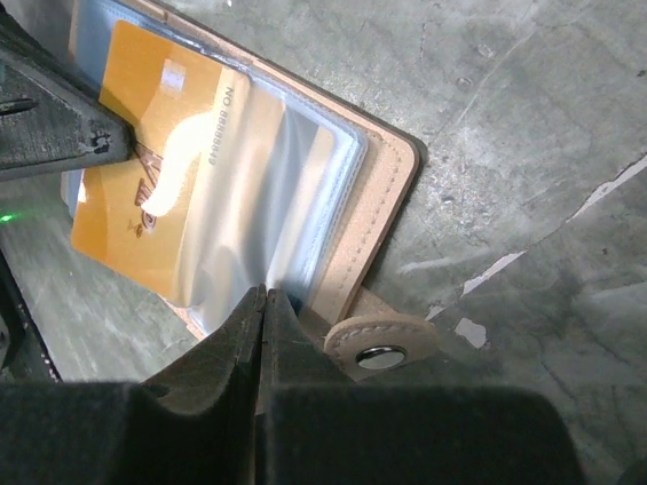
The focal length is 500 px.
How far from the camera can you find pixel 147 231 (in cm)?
17.3

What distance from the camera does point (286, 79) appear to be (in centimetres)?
13.5

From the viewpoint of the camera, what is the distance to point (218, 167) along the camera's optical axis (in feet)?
0.496

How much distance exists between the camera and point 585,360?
10.5 cm

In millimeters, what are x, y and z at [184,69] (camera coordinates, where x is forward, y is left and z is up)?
(150, 43, 54)

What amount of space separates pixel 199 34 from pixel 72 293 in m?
0.173

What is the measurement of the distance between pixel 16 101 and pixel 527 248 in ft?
0.529

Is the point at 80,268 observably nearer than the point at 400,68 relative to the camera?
No

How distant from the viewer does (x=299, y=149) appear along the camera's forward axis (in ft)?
0.436

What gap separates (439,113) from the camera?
11.2cm

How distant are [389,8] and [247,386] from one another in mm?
89

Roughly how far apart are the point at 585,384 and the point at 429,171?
0.055 m

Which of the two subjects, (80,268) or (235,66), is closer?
(235,66)

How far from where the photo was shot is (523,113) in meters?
0.102

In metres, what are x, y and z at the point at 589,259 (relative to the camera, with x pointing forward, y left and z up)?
(0.100, -0.051, -0.003)

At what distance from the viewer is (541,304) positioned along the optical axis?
108mm

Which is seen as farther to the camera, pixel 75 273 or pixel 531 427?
pixel 75 273
